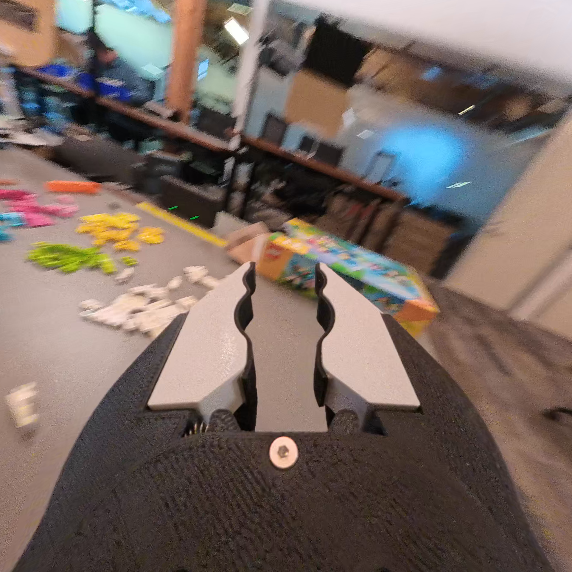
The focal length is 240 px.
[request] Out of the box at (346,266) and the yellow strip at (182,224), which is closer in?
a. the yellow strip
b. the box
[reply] b
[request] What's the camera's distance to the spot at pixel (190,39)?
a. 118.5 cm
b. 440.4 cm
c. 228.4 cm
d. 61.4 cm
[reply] c
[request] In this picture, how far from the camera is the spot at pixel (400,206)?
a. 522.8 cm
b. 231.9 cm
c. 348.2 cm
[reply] c
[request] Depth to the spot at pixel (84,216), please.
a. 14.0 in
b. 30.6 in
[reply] a
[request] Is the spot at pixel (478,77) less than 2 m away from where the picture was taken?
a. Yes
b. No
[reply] b
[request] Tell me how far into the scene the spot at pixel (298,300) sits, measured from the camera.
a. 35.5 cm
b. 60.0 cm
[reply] a
